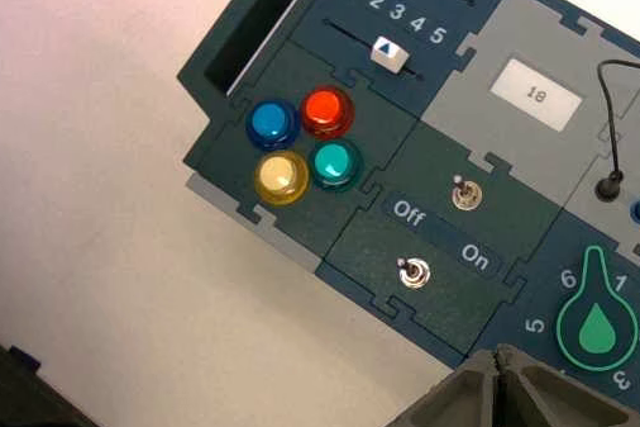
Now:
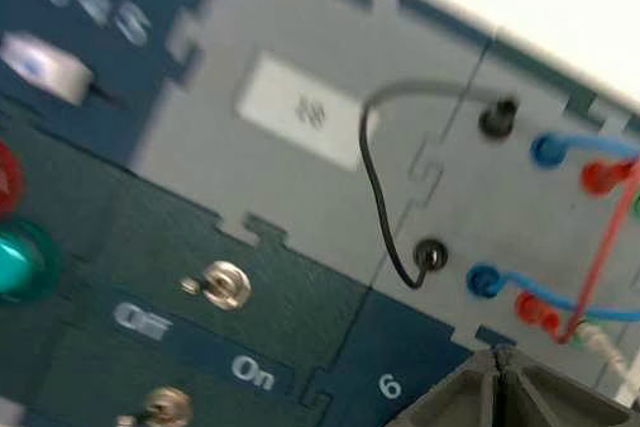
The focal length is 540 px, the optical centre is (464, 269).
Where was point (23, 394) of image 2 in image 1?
[322, 250]
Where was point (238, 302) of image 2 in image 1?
[472, 207]
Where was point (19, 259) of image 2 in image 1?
[342, 165]
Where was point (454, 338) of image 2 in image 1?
[618, 250]
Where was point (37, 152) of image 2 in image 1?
[367, 103]
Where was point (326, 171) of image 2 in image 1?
[543, 131]
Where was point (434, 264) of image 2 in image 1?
[609, 196]
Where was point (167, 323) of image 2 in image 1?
[424, 216]
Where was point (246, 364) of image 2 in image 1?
[471, 250]
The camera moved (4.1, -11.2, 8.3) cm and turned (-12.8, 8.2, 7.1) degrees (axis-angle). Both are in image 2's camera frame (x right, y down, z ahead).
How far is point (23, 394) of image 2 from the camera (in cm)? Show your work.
In image 1: (322, 250)
Lens distortion: small
Corrected for the turn = (322, 250) rotated by (12.8, -8.2, -7.1) degrees = (220, 147)
Shift in y = 147 - 394 = -247 px
Pixels from centre = 147 - 269 = -122 px
Depth = (focal length × move down - pixels from centre × move ahead) / shift = (540 × (-11.2) - (-122) × 8.3) / (-247) = (-6048 - (-1012.6)) / (-247) = -5035.4 / (-247) = 20.4 cm
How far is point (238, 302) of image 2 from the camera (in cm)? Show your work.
In image 1: (472, 207)
Lens distortion: small
Corrected for the turn = (472, 207) rotated by (12.8, -8.2, -7.1) degrees = (376, 83)
Shift in y = 83 - 302 = -219 px
Pixels from centre = 83 - 269 = -186 px
Depth = (focal length × move down - pixels from centre × move ahead) / shift = (540 × (-11.2) - (-186) × 8.3) / (-219) = (-6048 - (-1543.8)) / (-219) = -4504.2 / (-219) = 20.6 cm
